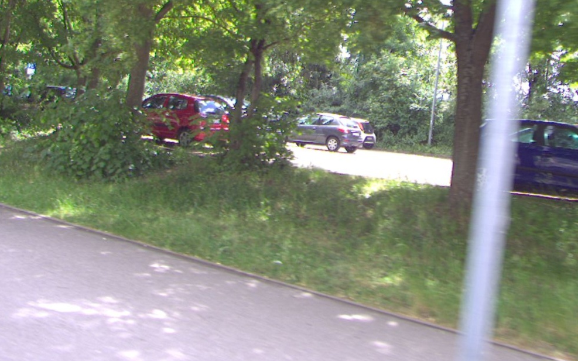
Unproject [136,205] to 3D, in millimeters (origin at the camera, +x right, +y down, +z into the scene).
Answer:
(-2411, 370, 9433)

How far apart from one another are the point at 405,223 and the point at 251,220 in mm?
2404

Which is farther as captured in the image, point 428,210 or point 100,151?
point 100,151

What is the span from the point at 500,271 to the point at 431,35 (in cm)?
330

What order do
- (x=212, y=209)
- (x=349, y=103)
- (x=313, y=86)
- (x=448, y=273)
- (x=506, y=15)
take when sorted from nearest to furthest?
(x=506, y=15) < (x=448, y=273) < (x=212, y=209) < (x=349, y=103) < (x=313, y=86)

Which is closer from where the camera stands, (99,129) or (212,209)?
(212,209)

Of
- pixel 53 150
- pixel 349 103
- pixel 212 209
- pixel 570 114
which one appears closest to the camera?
pixel 212 209

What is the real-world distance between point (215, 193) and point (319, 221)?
7.52ft

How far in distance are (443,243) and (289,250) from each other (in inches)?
84.7

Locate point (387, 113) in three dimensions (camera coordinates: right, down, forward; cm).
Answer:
(523, -339, 2999)

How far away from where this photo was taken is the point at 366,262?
705 centimetres

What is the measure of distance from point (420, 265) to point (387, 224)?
1565mm

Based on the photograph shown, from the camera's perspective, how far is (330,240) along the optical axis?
26.9ft

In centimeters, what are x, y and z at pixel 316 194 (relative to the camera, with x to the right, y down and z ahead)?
(50, 24, 1013)

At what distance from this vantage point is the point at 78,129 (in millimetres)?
12714

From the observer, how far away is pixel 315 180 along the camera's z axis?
1089cm

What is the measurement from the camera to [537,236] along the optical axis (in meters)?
7.56

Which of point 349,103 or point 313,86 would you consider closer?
point 349,103

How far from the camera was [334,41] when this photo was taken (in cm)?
785

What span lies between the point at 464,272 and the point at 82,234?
4.65 m

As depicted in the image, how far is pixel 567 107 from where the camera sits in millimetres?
24628

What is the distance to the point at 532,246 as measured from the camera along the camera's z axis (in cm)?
737

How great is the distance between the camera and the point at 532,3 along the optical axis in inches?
71.0
